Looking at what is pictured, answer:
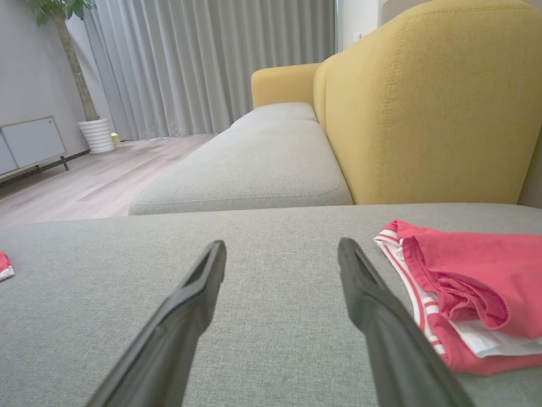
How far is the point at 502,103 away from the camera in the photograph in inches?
18.21

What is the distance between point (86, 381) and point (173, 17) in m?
4.10

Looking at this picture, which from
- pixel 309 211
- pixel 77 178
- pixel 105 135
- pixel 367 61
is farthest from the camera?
pixel 105 135

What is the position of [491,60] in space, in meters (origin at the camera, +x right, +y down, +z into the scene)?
(0.355, -0.230, 0.445)

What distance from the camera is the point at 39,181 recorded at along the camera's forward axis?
2450 millimetres

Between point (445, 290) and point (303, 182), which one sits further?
point (303, 182)

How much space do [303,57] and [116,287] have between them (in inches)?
146.43

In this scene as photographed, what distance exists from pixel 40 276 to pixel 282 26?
3.74m

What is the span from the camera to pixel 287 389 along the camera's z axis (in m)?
0.18

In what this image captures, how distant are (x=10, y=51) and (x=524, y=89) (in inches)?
145.17

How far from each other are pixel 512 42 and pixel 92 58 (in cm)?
437.3

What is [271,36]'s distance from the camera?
342.2cm

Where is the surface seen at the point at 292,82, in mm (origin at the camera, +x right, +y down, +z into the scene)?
(202, -1139, 2725)

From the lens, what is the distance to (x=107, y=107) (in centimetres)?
383.3

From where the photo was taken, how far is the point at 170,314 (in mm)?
73

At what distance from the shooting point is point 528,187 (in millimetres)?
527

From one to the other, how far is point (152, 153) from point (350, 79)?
2.72 m

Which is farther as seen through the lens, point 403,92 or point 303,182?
point 303,182

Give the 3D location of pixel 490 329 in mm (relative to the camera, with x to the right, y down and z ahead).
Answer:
(143, 82, 168)

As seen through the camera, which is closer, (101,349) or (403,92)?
(101,349)

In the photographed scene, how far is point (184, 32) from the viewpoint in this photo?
136.75 inches

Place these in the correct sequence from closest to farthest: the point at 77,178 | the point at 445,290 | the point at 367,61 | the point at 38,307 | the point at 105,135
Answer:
the point at 445,290
the point at 38,307
the point at 367,61
the point at 77,178
the point at 105,135

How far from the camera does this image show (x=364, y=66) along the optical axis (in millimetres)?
605
